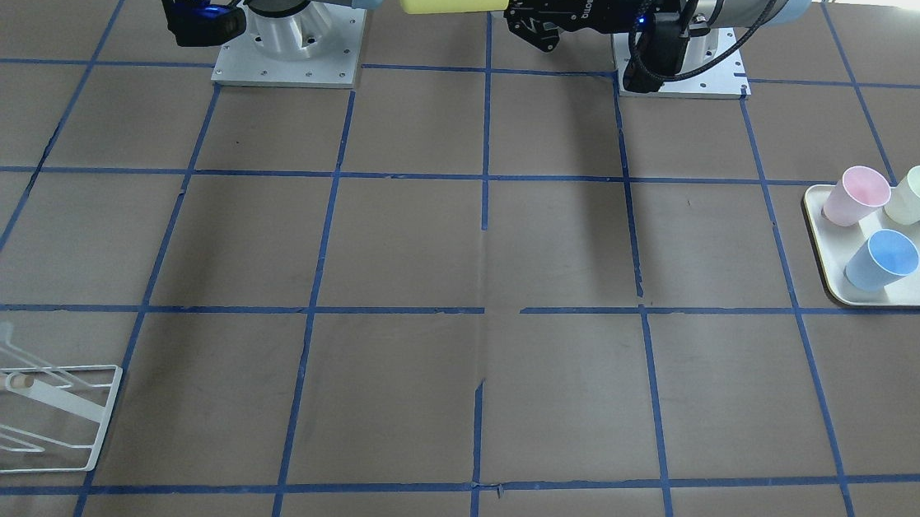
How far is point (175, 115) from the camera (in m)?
0.999
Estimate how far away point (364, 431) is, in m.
0.761
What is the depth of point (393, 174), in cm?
96.0
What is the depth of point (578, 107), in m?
1.053
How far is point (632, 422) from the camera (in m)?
0.779
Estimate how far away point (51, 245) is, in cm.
86.9
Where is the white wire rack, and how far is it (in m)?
(54, 418), 0.743 m
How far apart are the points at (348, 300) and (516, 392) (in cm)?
28.2
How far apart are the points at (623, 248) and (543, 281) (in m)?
0.142
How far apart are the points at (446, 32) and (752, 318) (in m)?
0.774
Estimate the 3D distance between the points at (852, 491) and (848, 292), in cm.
29.1
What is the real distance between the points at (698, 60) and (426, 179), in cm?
56.2
